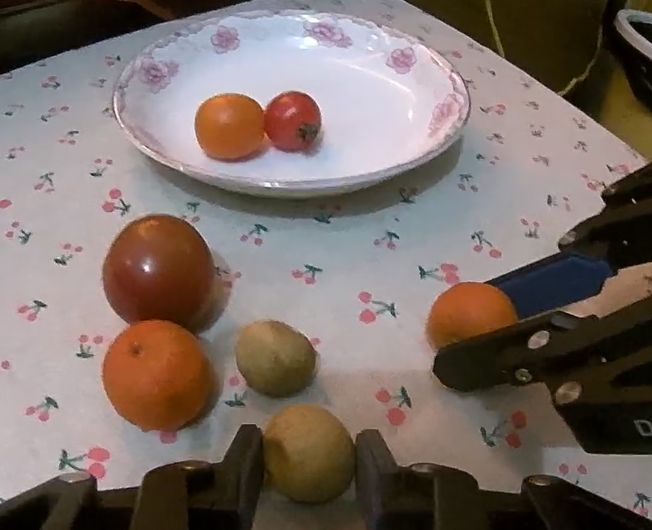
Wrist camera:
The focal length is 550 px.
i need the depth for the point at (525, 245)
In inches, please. Roughly 9.6 inches from the viewpoint.
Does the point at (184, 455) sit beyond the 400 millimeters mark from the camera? No
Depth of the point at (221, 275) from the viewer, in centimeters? 22.1 centimeters, roughly.
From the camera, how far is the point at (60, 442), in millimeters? Close to 163 millimeters.
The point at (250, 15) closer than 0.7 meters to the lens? Yes
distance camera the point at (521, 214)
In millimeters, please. Around 259 millimeters.
